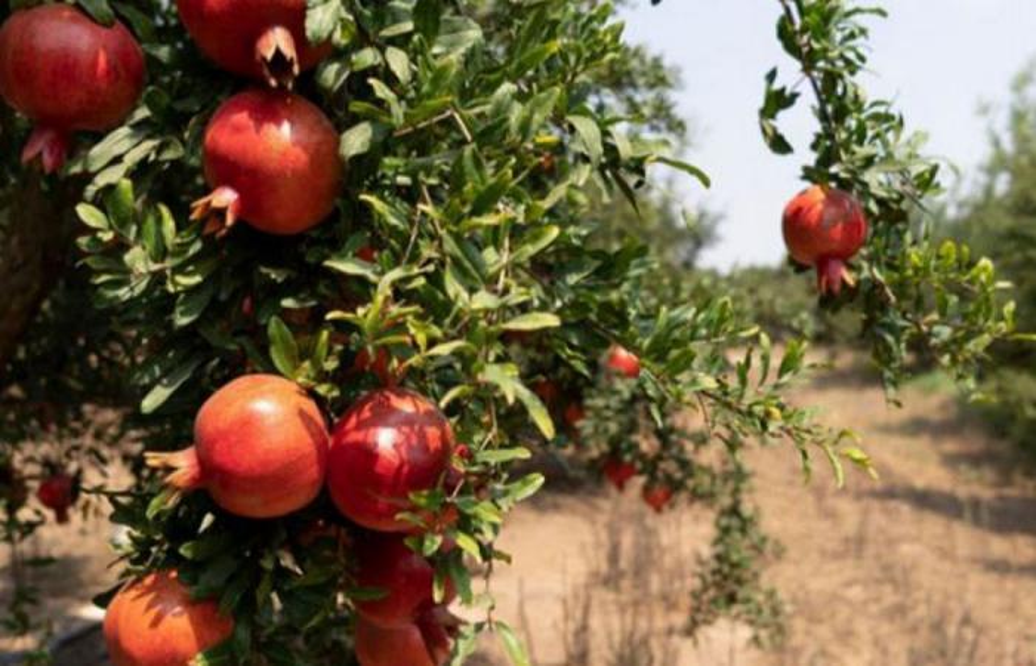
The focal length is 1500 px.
**What distance separates the pomegranate calyx near (x=278, y=56) from the camera?**
About 0.852 m

**What distance separates the spot at (x=379, y=481) from the camera?**
About 0.800 m

**What distance separates the spot at (x=350, y=167) from the camera?**
About 0.887 m

